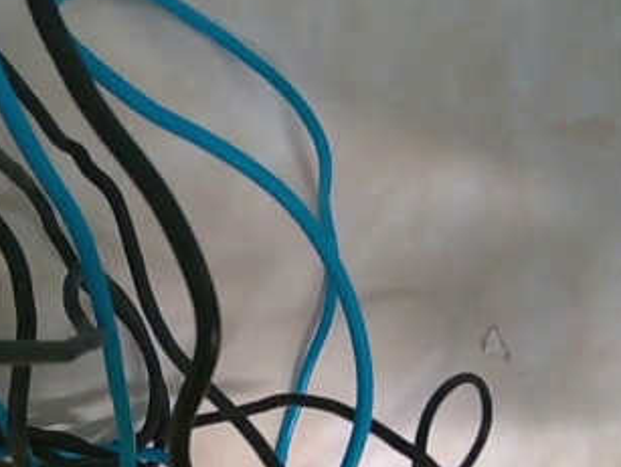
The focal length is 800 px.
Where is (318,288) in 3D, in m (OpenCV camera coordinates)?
(0.001, 0.009, 0.133)

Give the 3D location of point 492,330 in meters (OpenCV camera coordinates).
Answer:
(0.037, 0.020, 0.166)

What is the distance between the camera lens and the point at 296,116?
12.3 cm

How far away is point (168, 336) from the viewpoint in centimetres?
11.4

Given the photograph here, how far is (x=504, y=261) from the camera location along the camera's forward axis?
163mm

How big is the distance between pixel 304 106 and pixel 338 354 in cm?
4.4

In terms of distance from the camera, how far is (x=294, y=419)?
135 mm

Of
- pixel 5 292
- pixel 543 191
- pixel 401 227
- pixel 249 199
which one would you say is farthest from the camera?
pixel 543 191

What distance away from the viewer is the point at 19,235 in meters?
0.10

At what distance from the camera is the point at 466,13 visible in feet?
0.46

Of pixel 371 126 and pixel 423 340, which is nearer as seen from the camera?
pixel 371 126

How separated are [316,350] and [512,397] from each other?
61 millimetres

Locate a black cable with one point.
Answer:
(203, 348)

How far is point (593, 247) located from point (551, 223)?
0.02 m

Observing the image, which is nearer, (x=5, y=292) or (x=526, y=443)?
(x=5, y=292)

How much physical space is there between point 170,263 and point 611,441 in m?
0.14

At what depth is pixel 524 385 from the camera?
7.01 inches

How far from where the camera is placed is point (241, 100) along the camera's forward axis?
0.380 feet
